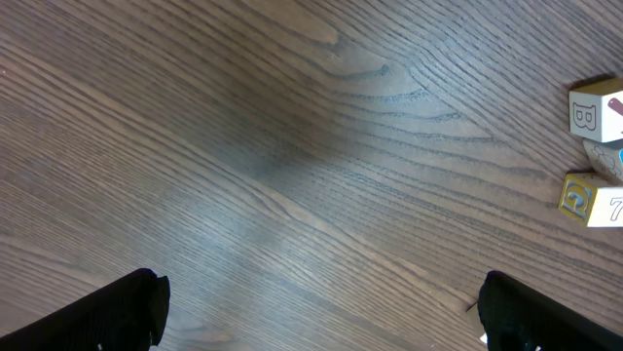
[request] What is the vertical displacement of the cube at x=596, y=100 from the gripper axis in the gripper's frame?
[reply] 2.9 cm up.
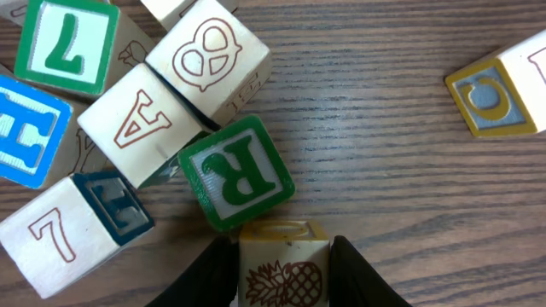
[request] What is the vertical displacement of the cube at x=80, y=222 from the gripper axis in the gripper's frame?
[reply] 1.3 cm up.
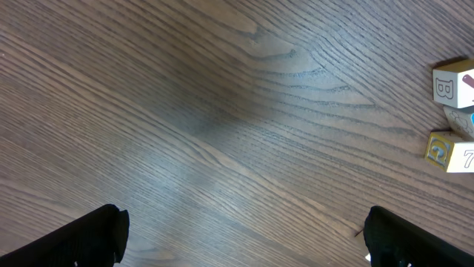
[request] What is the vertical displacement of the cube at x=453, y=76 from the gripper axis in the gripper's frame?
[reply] 2.9 cm up.
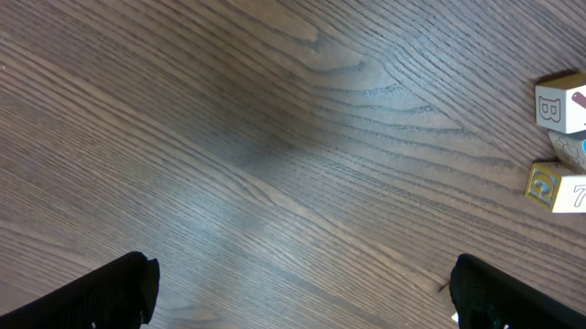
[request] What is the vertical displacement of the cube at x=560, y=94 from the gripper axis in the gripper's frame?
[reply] 2.9 cm up.
